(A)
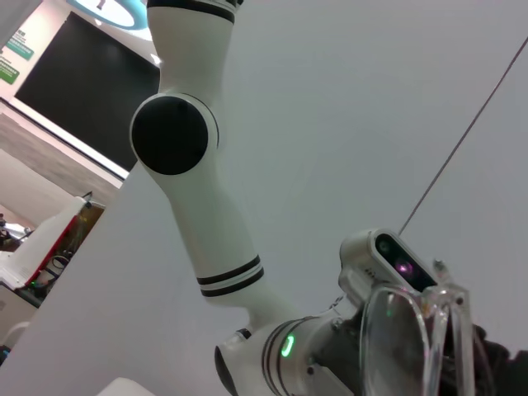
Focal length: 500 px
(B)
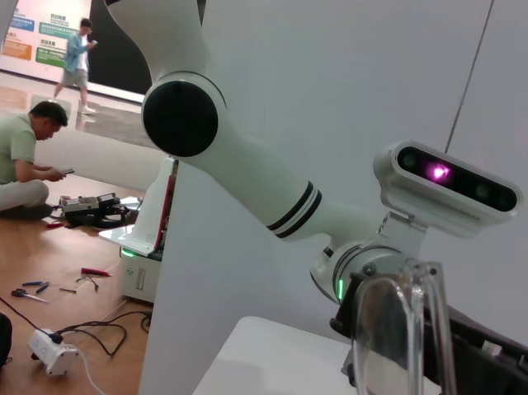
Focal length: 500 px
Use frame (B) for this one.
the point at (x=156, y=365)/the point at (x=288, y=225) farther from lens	The point at (x=156, y=365).
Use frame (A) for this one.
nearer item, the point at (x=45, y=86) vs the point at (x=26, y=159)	The point at (x=26, y=159).
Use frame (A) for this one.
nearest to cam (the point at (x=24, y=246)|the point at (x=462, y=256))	The point at (x=462, y=256).
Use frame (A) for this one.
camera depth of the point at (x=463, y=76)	72 cm.
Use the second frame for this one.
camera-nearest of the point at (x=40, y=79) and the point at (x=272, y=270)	The point at (x=272, y=270).
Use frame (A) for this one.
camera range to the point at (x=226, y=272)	45 cm.
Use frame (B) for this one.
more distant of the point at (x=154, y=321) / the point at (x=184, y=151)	The point at (x=154, y=321).
